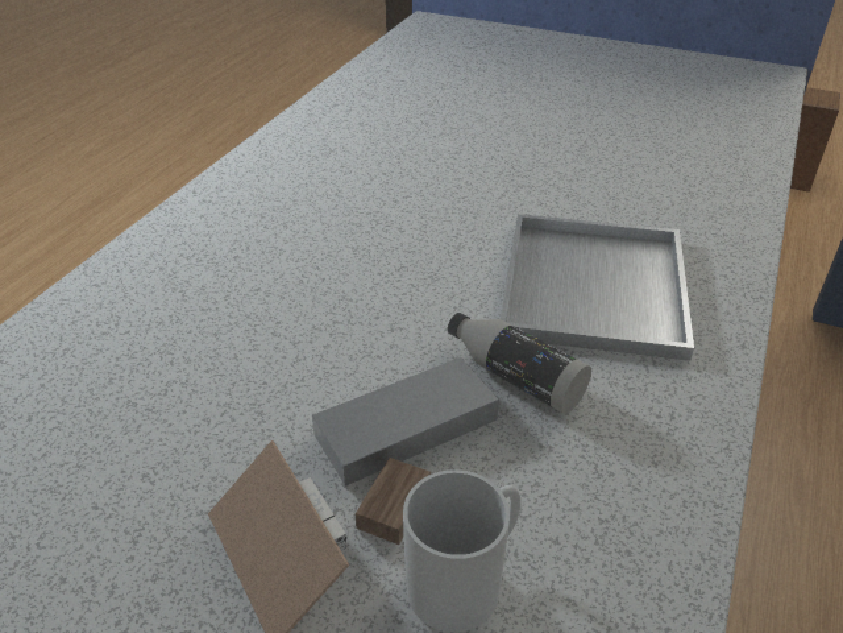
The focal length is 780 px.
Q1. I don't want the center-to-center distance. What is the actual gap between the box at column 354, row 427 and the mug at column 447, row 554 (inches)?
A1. 4.4

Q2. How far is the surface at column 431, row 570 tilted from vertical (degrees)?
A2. 0

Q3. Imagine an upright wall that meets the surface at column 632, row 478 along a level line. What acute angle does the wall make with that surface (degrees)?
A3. 90

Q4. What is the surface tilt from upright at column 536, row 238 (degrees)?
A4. 90

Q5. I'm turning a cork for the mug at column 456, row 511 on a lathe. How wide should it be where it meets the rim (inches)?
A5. 3.2

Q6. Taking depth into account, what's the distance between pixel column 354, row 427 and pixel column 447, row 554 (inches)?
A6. 9.5

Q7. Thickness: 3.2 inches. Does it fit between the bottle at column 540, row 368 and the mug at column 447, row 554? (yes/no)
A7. yes

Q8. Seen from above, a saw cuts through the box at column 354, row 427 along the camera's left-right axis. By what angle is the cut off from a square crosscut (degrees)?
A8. 61

